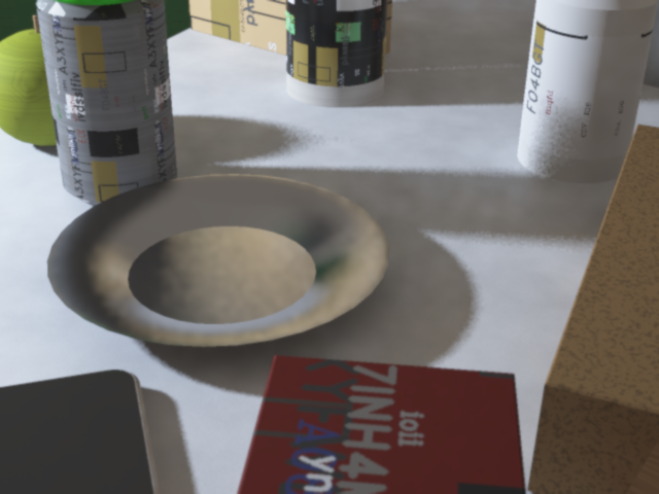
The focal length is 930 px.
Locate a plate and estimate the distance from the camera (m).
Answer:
(217, 259), 0.453 m

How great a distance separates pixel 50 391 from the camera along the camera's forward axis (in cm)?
35.8

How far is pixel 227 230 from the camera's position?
478mm

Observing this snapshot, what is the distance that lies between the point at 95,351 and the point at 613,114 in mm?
310

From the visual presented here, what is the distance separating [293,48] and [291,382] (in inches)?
17.03

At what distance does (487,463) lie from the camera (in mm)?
209

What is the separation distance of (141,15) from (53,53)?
49 millimetres

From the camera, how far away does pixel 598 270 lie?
363 mm

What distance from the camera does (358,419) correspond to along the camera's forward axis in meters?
0.222

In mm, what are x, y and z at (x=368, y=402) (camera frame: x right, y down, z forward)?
(9, 38, 227)

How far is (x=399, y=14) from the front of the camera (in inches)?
32.76

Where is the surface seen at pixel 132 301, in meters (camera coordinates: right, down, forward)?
(-0.088, 0.024, 0.418)

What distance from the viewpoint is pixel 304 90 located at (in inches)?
25.15

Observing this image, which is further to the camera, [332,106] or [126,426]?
[332,106]

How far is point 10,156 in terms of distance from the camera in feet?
1.841

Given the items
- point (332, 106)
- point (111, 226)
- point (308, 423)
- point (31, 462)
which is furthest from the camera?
point (332, 106)

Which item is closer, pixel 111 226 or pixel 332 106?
pixel 111 226

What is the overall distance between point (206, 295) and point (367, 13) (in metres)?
0.268
